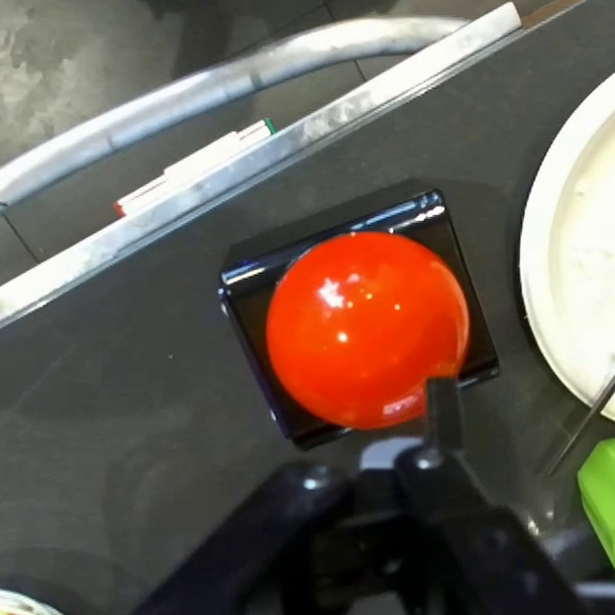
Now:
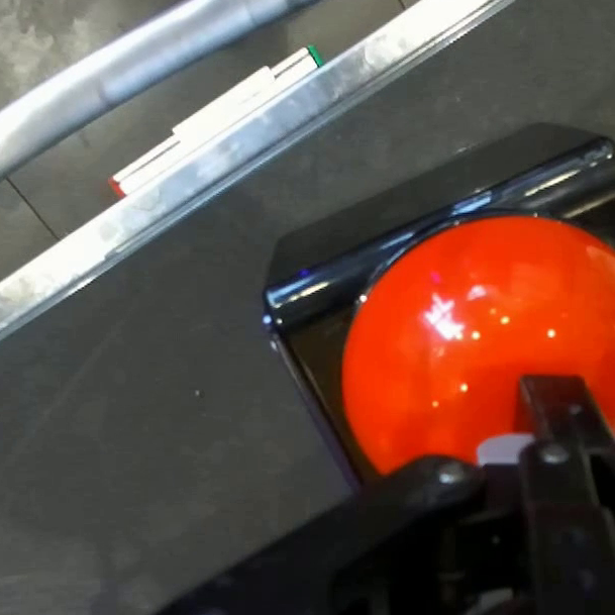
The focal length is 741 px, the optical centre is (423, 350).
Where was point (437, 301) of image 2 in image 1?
[328, 282]
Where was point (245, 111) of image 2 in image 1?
[217, 161]
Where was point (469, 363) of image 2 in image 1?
[345, 321]
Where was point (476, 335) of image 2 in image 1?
[350, 304]
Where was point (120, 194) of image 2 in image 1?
[122, 214]
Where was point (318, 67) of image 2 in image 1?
[271, 134]
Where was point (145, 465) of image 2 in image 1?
[128, 408]
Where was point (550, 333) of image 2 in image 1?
[396, 307]
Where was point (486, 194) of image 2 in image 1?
[364, 219]
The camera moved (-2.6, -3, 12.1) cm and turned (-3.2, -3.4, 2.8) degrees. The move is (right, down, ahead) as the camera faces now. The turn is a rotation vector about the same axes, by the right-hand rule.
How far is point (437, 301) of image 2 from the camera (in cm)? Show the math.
In image 1: (328, 282)
Lens distortion: small
With the camera's turn undone = (328, 282) rotated by (3.2, 3.4, -2.8) degrees = (368, 244)
Shift in x = 368 − 437 = -69 px
Pixels from centre = 368 − 423 = -55 px
Depth = (focal length × move right − pixels from centre × move ahead) ÷ shift = (741 × (-2.6) − (-55) × 12.1) ÷ (-69) = (-1926.6 − (-665.5)) ÷ (-69) = -1261.1 ÷ (-69) = 18.3 cm
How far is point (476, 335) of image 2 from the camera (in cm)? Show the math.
In image 1: (350, 304)
Lens distortion: small
With the camera's turn undone = (350, 304) rotated by (3.2, 3.4, -2.8) degrees = (391, 265)
Shift in x = 391 − 476 = -85 px
Pixels from centre = 391 − 423 = -32 px
Depth = (focal length × move right − pixels from centre × move ahead) ÷ shift = (741 × (-2.6) − (-32) × 12.1) ÷ (-85) = (-1926.6 − (-387.2)) ÷ (-85) = -1539.4 ÷ (-85) = 18.1 cm
